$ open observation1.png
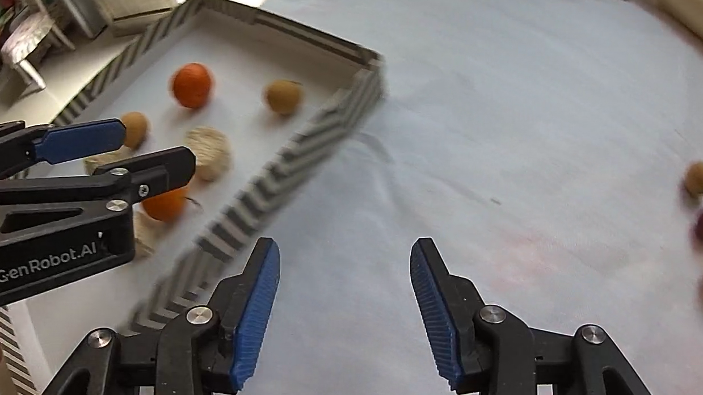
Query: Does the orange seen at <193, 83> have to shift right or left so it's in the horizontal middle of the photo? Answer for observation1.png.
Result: right
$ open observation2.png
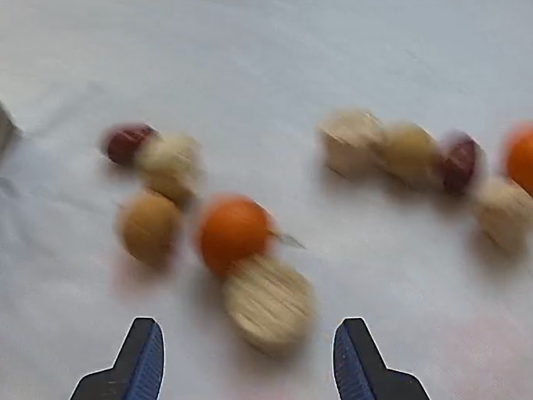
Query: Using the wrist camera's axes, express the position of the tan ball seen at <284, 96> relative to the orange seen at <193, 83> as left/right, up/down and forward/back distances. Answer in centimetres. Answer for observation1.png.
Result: right: 7.1, down: 1.5, back: 1.6
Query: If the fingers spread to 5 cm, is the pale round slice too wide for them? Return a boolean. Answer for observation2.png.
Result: False
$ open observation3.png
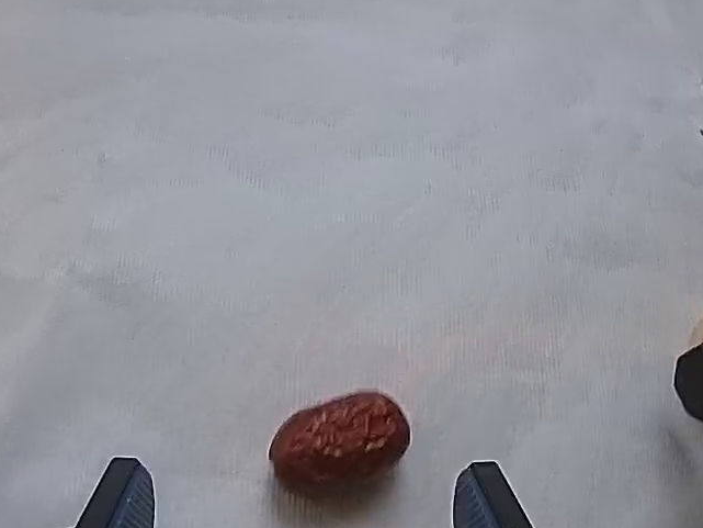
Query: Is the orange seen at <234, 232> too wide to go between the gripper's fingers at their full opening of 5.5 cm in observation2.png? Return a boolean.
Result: False
